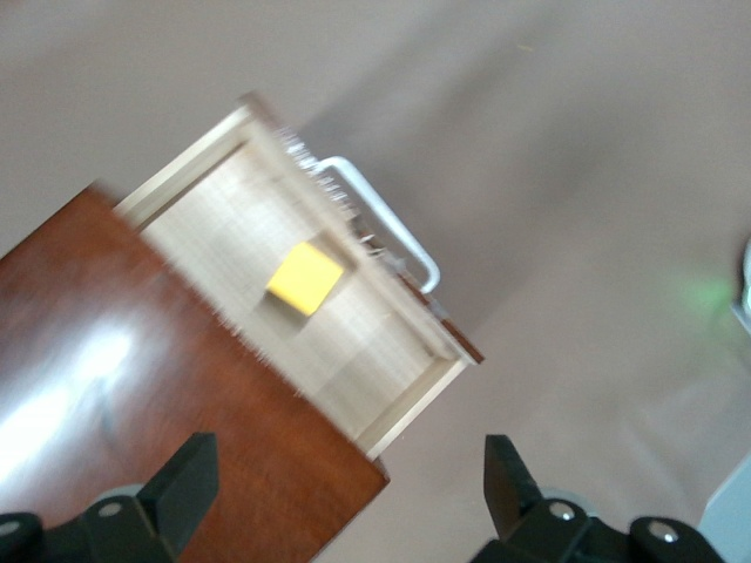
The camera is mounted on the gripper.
wrist-cam TCP alignment to the block @ (306, 278) (centimetres): 5.6 to the left / 4.7 up
fingertip-to-drawer @ (386, 377) distance (centimetres): 31.7
the block @ (306, 278) forward distance from tips along the gripper's pointing direction (centimetres): 25.5
